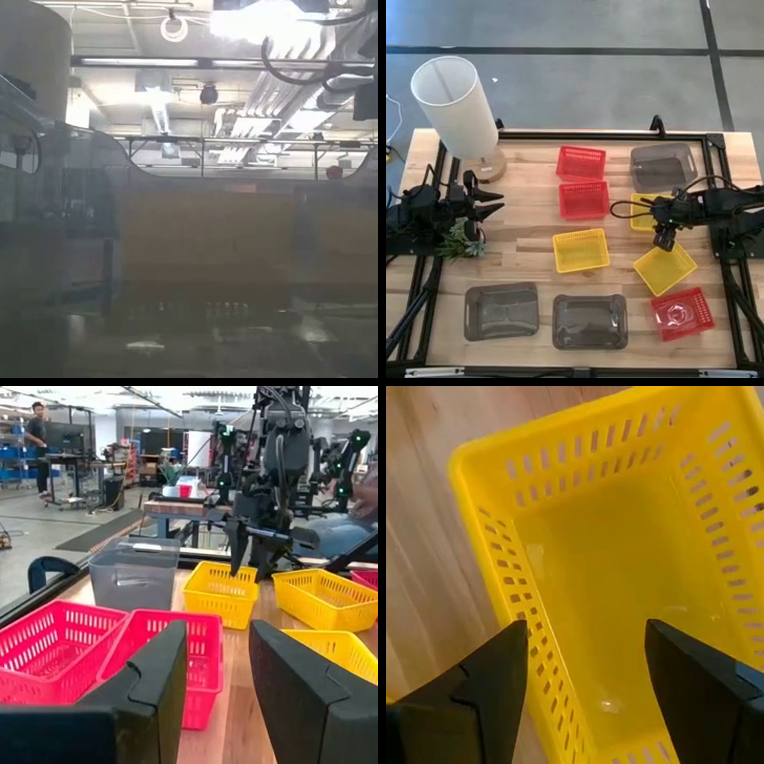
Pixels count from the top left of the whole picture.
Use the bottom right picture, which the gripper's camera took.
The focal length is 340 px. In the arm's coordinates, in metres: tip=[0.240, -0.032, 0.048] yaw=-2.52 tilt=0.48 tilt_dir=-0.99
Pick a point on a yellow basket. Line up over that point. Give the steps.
Yellow basket: at (657, 566)
Going straight down, the gripper lands at: (576, 628)
Offset right in the picture ≈ 0.041 m
Offset up in the picture ≈ 0.032 m
Picture right, in the arm's axes = (cos(yaw), sin(yaw)) = (cos(-2.52), sin(-2.52)) = (-0.813, -0.582)
Picture up, in the arm's axes = (-sin(yaw), cos(yaw)) = (0.582, -0.813)
Move = offset right × picture right + offset up × picture up = 0.041 × (-0.813, -0.582) + 0.032 × (0.582, -0.813) = (-0.015, -0.050) m
New position = tip + move = (0.240, -0.032) + (-0.015, -0.050) = (0.225, -0.082) m
Length of the move = √((-0.015)² + (-0.050)²) = 0.052 m
Already lined up (within 0.02 m)? 0.052 ≥ 0.02, so no
